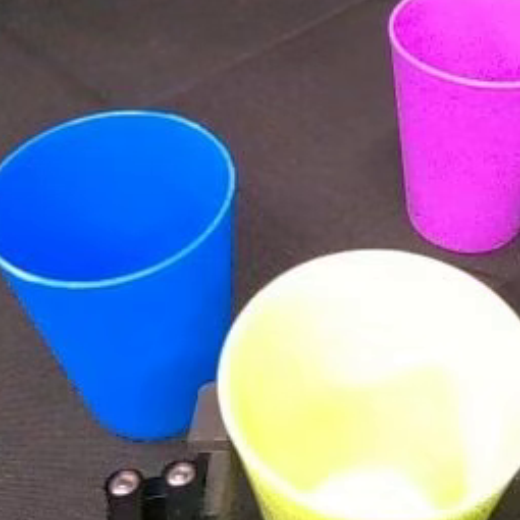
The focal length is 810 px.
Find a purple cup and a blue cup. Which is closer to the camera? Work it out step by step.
Purple cup: at (488, 54), depth ≈ 29.7 cm
Blue cup: at (105, 221), depth ≈ 24.1 cm
Compare the depths: 24.1 < 29.7
Closer: blue cup
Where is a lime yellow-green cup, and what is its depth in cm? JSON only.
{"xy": [384, 384], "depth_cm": 18.5}
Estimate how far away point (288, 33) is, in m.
0.41
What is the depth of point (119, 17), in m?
0.42
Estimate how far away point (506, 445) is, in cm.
16.3
